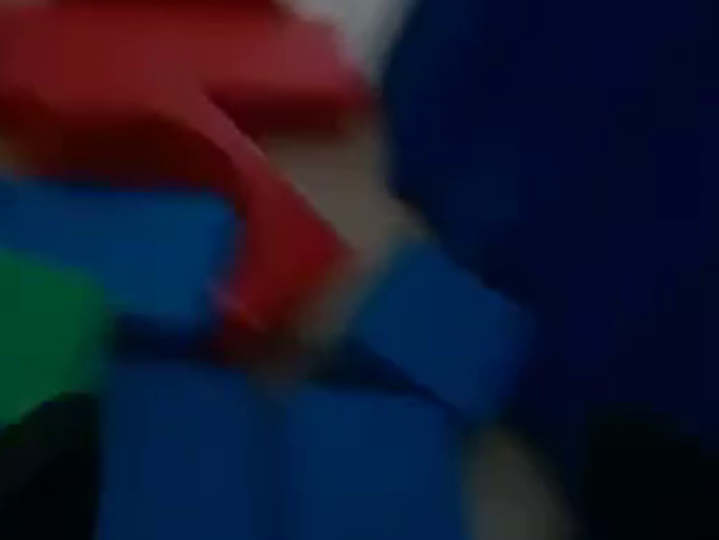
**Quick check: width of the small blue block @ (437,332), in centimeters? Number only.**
3.2

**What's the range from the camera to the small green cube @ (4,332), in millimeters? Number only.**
144

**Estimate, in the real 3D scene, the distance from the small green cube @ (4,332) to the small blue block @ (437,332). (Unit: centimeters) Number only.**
8.0

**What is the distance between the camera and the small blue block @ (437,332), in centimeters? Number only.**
17.5

